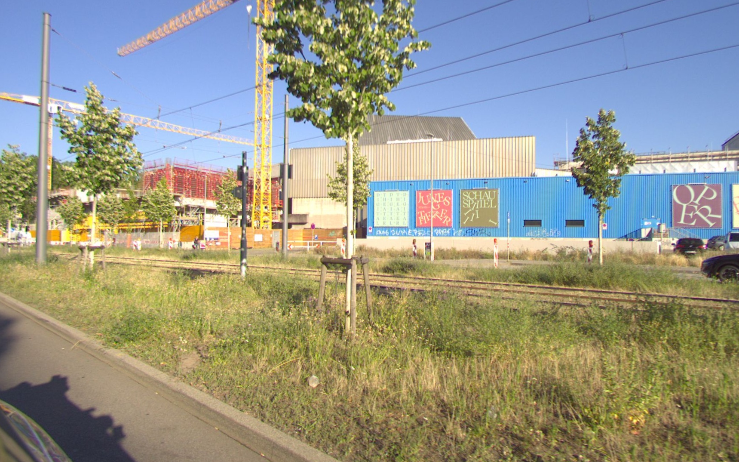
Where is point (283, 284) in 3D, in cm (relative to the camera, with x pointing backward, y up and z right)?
(-939, -113, -186)

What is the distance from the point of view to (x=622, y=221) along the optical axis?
45.0 m

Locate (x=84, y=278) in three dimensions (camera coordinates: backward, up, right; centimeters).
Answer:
(-1196, -127, -782)

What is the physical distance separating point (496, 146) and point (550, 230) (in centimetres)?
2453

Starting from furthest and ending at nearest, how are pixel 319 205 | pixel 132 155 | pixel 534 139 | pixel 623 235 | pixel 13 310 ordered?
1. pixel 319 205
2. pixel 534 139
3. pixel 623 235
4. pixel 132 155
5. pixel 13 310

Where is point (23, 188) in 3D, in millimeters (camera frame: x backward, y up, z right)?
(-20266, 1916, -16079)

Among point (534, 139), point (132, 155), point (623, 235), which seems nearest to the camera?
point (132, 155)

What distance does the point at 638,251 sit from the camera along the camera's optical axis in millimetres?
26747

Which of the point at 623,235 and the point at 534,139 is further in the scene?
the point at 534,139

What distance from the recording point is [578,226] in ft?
152

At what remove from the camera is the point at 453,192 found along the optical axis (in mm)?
50401

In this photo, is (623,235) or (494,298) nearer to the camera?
(494,298)

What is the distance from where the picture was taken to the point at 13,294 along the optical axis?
10.5 m

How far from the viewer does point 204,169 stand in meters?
69.1

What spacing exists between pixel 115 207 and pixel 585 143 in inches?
1658

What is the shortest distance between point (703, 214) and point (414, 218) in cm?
2978

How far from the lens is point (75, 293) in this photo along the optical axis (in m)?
9.58

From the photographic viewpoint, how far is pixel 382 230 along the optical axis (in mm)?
52841

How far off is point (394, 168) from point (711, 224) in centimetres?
4380

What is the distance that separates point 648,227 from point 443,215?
2143 cm

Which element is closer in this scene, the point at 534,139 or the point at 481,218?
the point at 481,218

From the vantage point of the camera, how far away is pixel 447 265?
60.5 feet

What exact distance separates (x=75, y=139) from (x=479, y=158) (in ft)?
205
